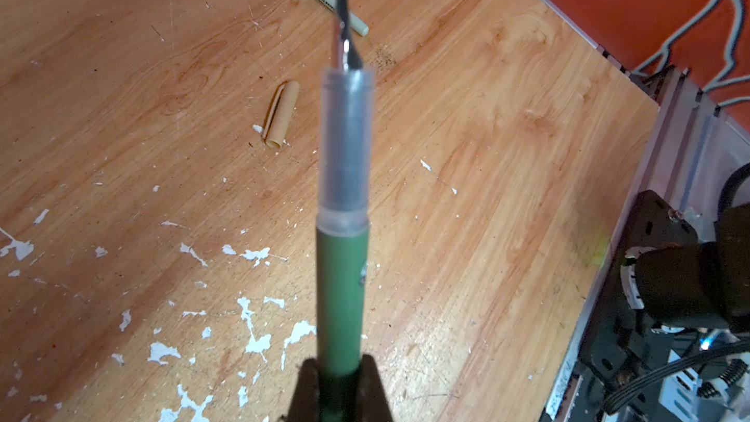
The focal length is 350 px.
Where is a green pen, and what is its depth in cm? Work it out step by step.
Position in the image: (340, 401)
Edges: (316, 232), (368, 234)
Apparent span = √((368 - 316)² + (234 - 232)²) = 52 px
Real span ≈ 1.2 cm
Depth = focal length · real span / apparent span = 350 · 1.2 / 52 = 8.1 cm
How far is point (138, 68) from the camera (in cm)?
27.7
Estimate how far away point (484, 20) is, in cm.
39.9
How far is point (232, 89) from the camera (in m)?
0.292
